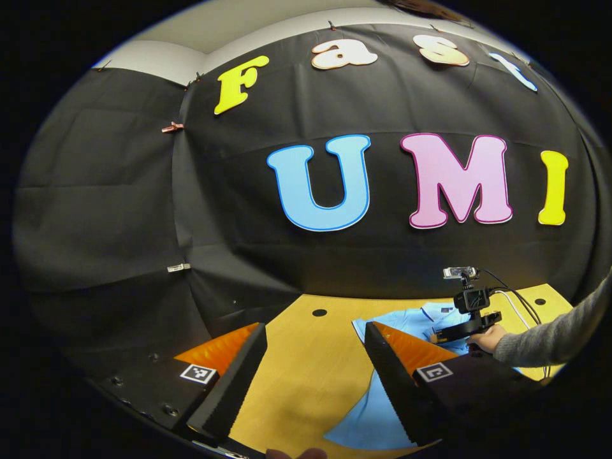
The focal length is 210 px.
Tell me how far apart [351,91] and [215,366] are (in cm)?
71.9

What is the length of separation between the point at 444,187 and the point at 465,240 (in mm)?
192

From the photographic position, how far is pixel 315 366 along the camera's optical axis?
37.8 cm

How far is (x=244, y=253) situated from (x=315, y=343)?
19.34 inches

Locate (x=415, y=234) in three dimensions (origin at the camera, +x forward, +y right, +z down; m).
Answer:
(0.545, 0.325, 0.017)

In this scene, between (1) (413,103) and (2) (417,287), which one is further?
(2) (417,287)

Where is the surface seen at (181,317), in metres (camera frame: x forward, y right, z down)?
(0.635, -0.504, 0.394)

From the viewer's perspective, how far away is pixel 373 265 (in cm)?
62.9

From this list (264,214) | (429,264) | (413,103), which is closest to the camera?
(413,103)

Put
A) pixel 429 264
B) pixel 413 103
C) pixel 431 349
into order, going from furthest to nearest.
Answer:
pixel 429 264 > pixel 413 103 > pixel 431 349

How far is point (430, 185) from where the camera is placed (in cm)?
48.3

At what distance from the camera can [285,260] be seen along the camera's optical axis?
2.458 feet

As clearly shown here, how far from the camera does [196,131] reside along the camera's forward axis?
740mm

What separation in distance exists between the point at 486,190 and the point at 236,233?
0.895m

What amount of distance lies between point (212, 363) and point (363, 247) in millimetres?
592

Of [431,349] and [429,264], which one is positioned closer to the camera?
[431,349]

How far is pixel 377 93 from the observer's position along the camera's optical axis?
455 millimetres

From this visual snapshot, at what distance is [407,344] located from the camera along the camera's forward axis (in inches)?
3.74

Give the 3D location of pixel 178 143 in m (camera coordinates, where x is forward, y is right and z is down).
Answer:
(0.736, -0.593, -0.454)

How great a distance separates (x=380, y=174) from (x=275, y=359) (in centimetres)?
63.0

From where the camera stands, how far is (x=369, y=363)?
363 mm

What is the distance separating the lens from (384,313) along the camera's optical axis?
1.911 ft

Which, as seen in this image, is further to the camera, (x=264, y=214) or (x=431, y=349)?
(x=264, y=214)
